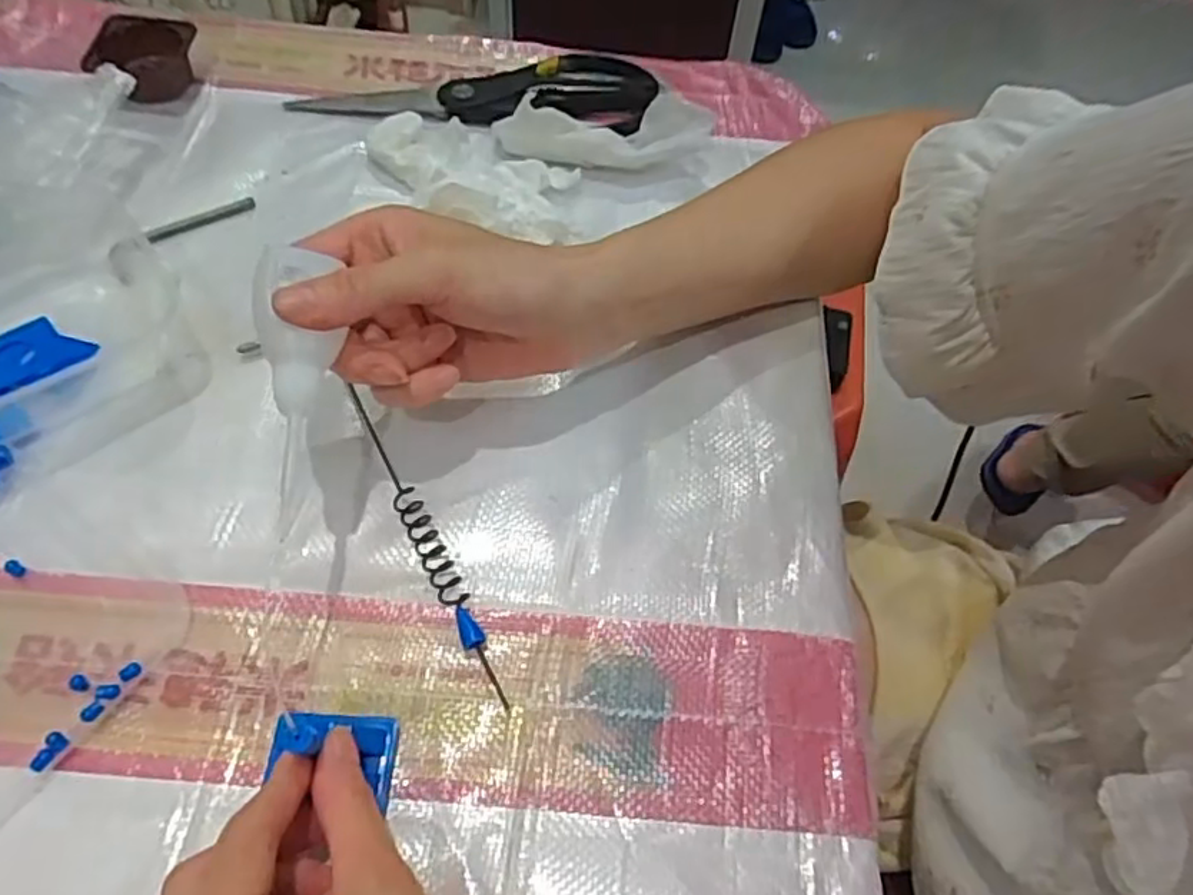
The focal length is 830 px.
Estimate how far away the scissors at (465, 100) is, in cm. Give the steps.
Edges: (285, 102), (641, 125)
Physical size across the view: about 22.1 cm
Apparent size = sqrt((641 - 285)^2 + (125 - 102)^2) = 357 px
Distance = focal length * physical size / apparent size = 830 * 22.1 / 357 = 51.4 cm
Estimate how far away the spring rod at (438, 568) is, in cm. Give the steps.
Edges: (348, 382), (510, 712)
Physical size across the view: about 15.8 cm
Apparent size = sqrt((510 - 348)^2 + (712 - 382)^2) = 368 px
Distance = focal length * physical size / apparent size = 830 * 15.8 / 368 = 35.6 cm
